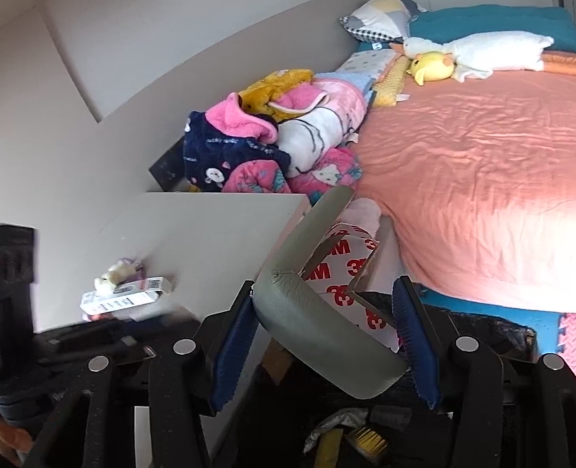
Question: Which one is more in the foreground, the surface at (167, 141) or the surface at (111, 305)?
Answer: surface at (111, 305)

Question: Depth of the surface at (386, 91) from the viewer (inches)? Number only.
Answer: 43.8

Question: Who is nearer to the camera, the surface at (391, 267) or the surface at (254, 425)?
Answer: surface at (254, 425)

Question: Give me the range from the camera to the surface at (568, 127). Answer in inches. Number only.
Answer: 23.8

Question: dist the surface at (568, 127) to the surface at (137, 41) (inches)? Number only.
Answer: 50.6

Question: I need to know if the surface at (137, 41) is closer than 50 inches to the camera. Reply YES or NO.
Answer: YES

